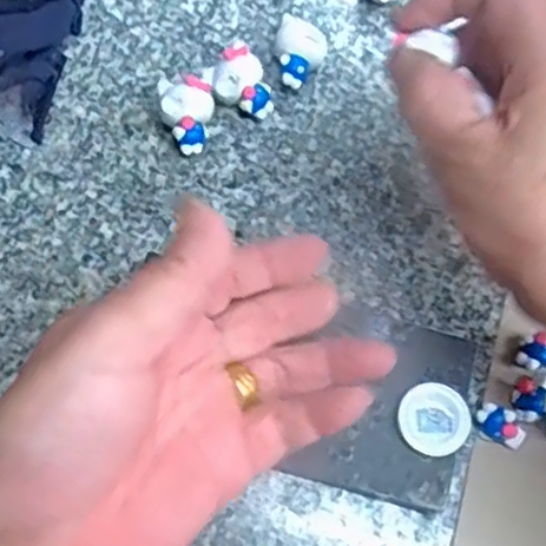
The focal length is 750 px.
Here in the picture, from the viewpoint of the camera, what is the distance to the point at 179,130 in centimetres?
35.3

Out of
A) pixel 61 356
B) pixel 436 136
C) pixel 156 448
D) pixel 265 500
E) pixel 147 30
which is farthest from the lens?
pixel 147 30

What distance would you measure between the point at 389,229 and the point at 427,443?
0.106m

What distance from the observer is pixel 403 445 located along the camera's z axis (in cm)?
30.7

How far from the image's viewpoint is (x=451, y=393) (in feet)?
1.024

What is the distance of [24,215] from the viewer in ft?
1.141

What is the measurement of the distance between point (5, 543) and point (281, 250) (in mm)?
140

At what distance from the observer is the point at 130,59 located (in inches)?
14.98

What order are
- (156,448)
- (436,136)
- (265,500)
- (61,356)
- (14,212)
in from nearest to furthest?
(61,356)
(156,448)
(436,136)
(265,500)
(14,212)

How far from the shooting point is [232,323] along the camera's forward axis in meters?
0.266

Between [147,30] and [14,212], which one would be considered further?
[147,30]

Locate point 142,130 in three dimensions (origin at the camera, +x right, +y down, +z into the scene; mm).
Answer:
(-64, -69, 367)

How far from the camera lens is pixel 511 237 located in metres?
0.249

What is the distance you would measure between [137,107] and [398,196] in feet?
0.441

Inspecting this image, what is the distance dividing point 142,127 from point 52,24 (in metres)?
0.066

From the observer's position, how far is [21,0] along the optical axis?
372 mm

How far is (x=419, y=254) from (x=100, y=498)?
208 millimetres

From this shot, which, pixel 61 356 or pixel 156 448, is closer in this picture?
pixel 61 356

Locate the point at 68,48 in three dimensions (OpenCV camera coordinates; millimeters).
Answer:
(-101, -111, 376)

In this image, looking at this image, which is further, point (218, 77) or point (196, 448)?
point (218, 77)

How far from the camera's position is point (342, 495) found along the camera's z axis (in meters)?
0.319

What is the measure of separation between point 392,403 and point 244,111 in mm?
160

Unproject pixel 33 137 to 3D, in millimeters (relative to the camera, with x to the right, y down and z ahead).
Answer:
(-113, -64, 357)
